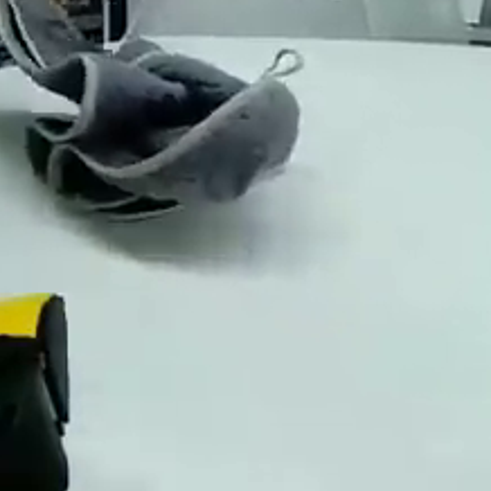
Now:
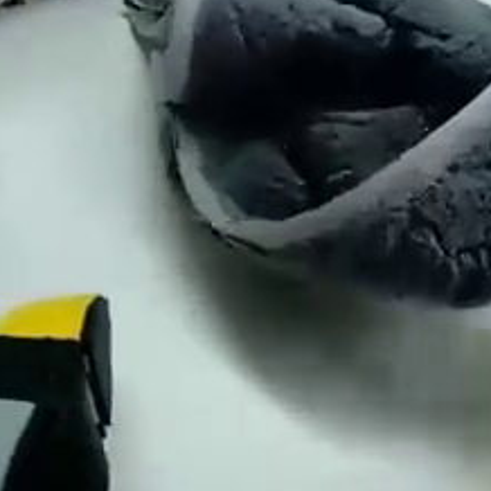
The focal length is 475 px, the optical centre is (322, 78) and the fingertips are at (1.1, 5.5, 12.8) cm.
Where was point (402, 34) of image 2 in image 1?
[194, 93]
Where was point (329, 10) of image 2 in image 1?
[158, 85]
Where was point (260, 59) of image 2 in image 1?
[121, 104]
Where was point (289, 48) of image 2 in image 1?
[141, 106]
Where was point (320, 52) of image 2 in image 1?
[156, 109]
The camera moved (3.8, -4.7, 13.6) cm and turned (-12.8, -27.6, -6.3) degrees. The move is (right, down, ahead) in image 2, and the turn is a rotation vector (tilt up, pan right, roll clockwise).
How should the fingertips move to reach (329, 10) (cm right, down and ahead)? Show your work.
Match in image 1: (158, 85)
Lens distortion: too large to triangulate
Estimated depth ≈ 15.9 cm
Right of the camera = (x - centre x) × depth / focal length = (329 - 322) × 15.9 / 475 = 0.2 cm
Down from the camera = (y - centre y) × depth / focal length = (10 - 78) × 15.9 / 475 = -2.3 cm
From the fingertips = (right, down, depth) - fingertips = (0.2, -2.3, 15.9) - (1.1, 5.5, 12.8) = (-0.9, -7.8, 3.1) cm
Between the fingers? no
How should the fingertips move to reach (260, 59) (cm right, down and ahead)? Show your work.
Match in image 1: (121, 104)
Lens distortion: too large to triangulate
Estimated depth ≈ 15.2 cm
Right of the camera = (x - centre x) × depth / focal length = (260 - 322) × 15.2 / 475 = -2.0 cm
Down from the camera = (y - centre y) × depth / focal length = (59 - 78) × 15.2 / 475 = -0.6 cm
From the fingertips = (right, down, depth) - fingertips = (-2.0, -0.6, 15.2) - (1.1, 5.5, 12.8) = (-3.1, -6.1, 2.4) cm
Between the fingers? no
